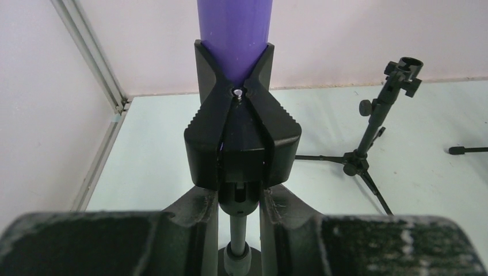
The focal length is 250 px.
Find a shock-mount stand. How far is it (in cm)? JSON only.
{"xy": [402, 71], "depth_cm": 29.8}
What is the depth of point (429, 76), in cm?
61.1
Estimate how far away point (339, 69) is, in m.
0.585
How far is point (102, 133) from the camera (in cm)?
55.9
